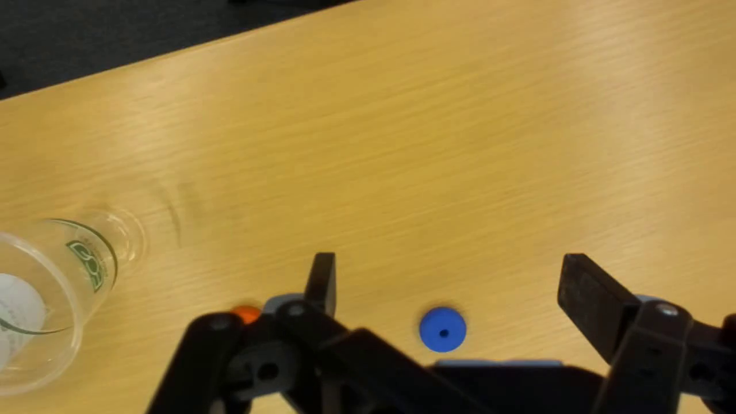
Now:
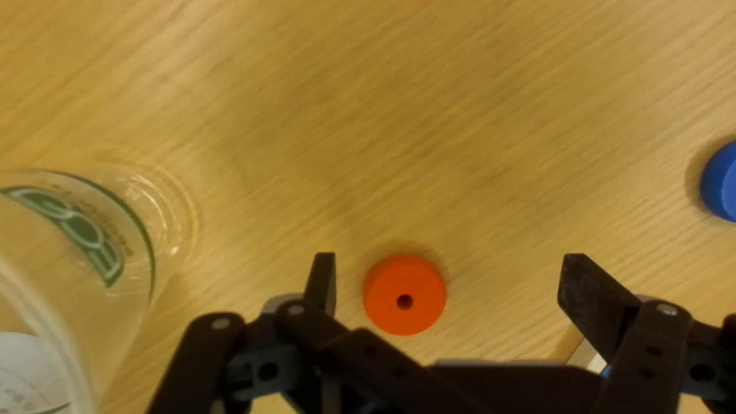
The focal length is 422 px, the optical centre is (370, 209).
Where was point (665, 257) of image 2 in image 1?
hidden
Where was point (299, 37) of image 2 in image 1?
[232, 184]
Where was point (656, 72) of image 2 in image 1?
[409, 260]
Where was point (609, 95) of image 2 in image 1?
[383, 263]
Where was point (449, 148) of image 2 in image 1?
[294, 262]
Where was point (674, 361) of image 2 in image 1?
on the gripper
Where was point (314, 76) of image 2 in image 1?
[234, 204]
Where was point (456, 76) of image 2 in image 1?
[307, 229]
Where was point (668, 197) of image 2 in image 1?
[403, 324]
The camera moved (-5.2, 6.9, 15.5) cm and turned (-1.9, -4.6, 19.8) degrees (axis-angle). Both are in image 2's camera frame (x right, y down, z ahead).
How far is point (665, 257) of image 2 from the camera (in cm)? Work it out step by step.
Same point in image 1: hidden, so can't triangulate
Depth by eye ≈ 19.9 cm
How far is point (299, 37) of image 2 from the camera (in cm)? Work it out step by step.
Same point in image 1: (232, 184)
Lens distortion: small
Without the rotation = (232, 184) rotated by (1.9, 4.6, -19.8) degrees = (265, 212)
Parallax in y = 212 - 37 = 175 px
Pixels from centre = 212 - 209 = 3 px
Depth = (focal length × move down - pixels from centre × move ahead) / parallax = (422 × 6.9 - 3 × 15.5) / 175 = (2911.8 - 46.5) / 175 = 2865.3 / 175 = 16.4 cm
